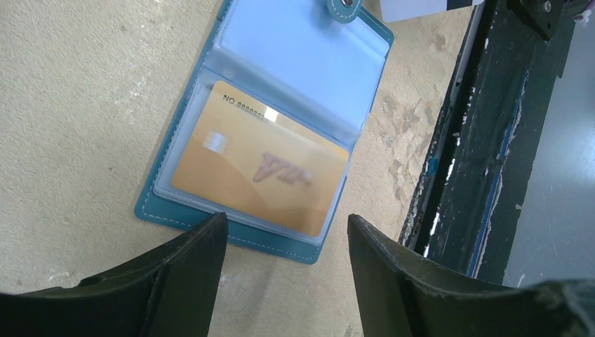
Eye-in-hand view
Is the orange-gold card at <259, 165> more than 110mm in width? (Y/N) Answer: N
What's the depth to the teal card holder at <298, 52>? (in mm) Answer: 160mm
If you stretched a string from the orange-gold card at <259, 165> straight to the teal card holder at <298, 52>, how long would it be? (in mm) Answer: 64mm
